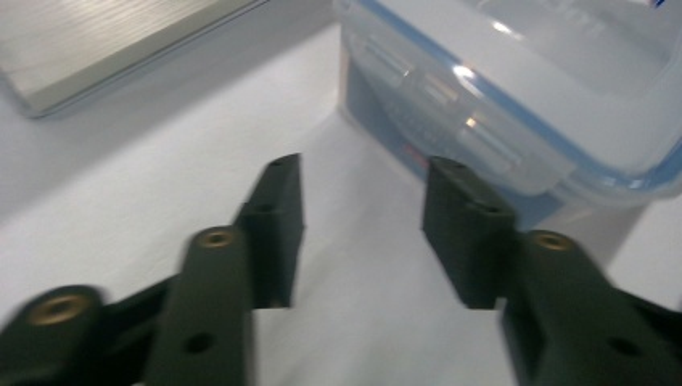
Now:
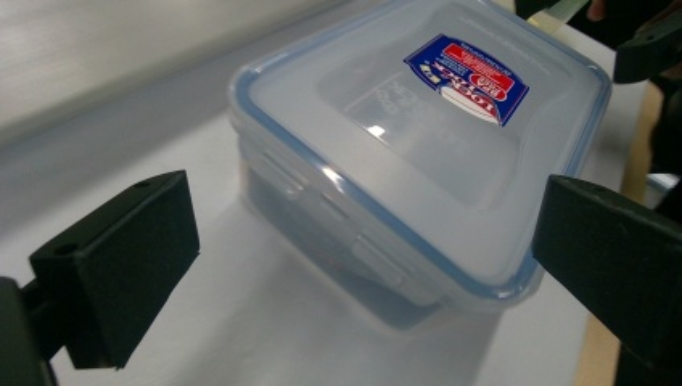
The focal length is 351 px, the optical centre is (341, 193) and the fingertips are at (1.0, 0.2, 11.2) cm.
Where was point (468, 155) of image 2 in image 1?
[613, 45]
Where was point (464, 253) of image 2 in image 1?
[590, 138]
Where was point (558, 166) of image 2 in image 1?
out of view
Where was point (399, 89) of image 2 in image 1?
out of view
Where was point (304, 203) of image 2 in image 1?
[408, 90]
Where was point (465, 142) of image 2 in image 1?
[610, 32]
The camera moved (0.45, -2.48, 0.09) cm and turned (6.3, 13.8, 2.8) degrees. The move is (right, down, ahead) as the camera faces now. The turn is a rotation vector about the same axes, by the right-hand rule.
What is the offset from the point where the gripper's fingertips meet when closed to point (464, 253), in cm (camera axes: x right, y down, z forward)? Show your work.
In image 1: (590, 138)
Lens distortion: small
Without the rotation = (590, 138) rotated by (-6.3, -13.8, -2.8) degrees = (476, 173)
Shift in y = 173 − 253 = -80 px
Pixels from centre = 173 − 193 = -20 px
Depth = (focal length × move down − pixels from centre × move ahead) / shift = (351 × (-2.48) − (-20) × 0.09) / (-80) = (-870.48 − (-1.8)) / (-80) = -868.68 / (-80) = 10.9 cm
Right of the camera = (x − centre x) × depth / focal length = (464 − 341) × 10.9 / 351 = 3.8 cm
Down from the camera = (y − centre y) × depth / focal length = (253 − 193) × 10.9 / 351 = 1.9 cm
From the fingertips = (right, down, depth) − fingertips = (3.8, 1.9, 10.9) − (1.0, 0.2, 11.2) = (2.8, 1.7, -0.3) cm
Is that point where the fingertips would close? maybe
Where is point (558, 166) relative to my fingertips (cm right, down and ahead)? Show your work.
In image 1: out of view, so can't triangulate
Depth ≈ 14.2 cm
Right of the camera = (x − centre x) × depth / focal length = (558 − 341) × 14.2 / 351 = 8.8 cm
Down from the camera = (y − centre y) × depth / focal length = (166 − 193) × 14.2 / 351 = -1.1 cm
From the fingertips = (right, down, depth) − fingertips = (8.8, -1.1, 14.2) − (1.0, 0.2, 11.2) = (7.8, -1.3, 3.0) cm
Is that point where the fingertips would close? no
